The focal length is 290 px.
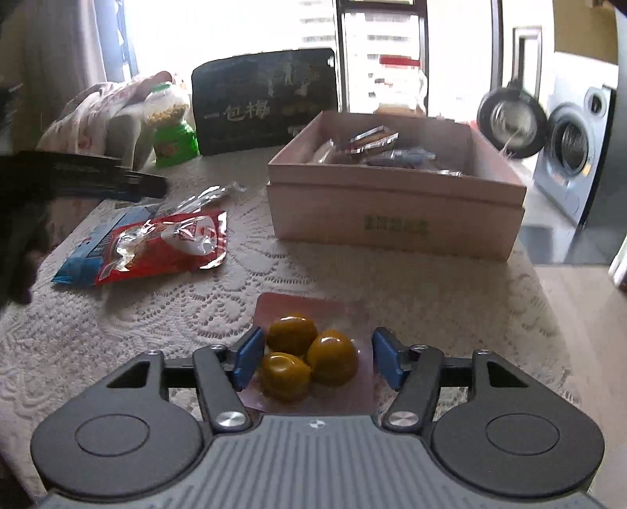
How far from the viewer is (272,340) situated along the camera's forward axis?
0.470 feet

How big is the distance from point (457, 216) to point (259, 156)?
1.060 feet

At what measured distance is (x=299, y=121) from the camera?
42.4 centimetres

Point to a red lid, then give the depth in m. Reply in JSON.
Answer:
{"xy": [399, 61], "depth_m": 0.327}

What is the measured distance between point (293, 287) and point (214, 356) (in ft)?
0.380

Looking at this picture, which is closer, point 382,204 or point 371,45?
point 382,204

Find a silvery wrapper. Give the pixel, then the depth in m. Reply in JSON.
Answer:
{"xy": [208, 196], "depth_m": 0.323}

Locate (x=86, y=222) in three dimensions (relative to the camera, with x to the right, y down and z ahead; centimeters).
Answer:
(-33.2, -6.1, 32.5)

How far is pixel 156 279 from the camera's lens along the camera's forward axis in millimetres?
220

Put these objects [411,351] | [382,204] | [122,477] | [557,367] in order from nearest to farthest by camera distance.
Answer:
[122,477], [411,351], [557,367], [382,204]

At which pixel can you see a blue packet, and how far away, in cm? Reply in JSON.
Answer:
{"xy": [82, 255], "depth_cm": 23.0}

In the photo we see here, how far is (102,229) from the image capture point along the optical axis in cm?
26.9

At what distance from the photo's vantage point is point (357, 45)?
6.249 feet

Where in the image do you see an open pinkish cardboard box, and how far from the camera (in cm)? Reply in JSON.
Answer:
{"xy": [392, 219], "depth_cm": 21.0}

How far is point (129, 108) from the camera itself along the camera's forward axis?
1.442ft

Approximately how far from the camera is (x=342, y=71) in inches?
80.51

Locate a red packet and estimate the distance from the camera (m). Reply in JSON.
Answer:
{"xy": [165, 243], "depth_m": 0.228}

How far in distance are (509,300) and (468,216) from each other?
0.068m

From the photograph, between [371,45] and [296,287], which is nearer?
[296,287]

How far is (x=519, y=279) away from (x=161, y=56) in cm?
314.3

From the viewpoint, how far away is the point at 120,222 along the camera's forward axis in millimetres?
276

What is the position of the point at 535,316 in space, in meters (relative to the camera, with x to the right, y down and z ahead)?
(0.154, 0.037, 0.161)

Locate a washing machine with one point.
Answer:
(572, 153)
